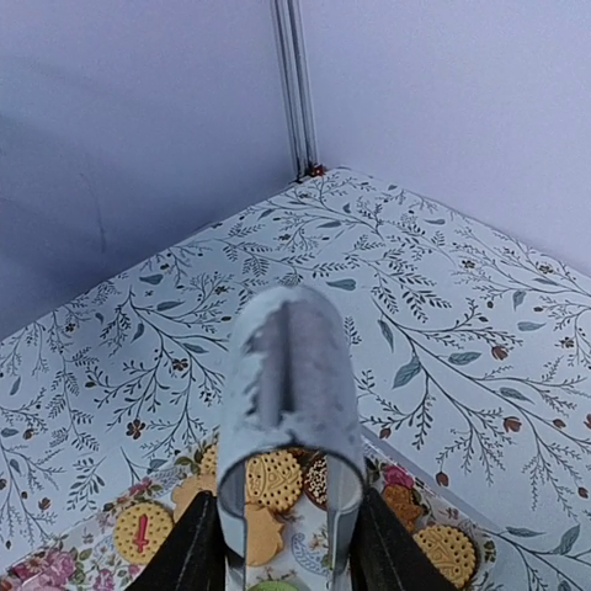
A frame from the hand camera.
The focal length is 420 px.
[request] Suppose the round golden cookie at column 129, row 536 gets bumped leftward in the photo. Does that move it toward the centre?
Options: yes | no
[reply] no
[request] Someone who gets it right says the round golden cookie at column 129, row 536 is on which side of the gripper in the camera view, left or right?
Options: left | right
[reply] left
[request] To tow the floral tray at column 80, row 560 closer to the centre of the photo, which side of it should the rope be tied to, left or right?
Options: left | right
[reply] right
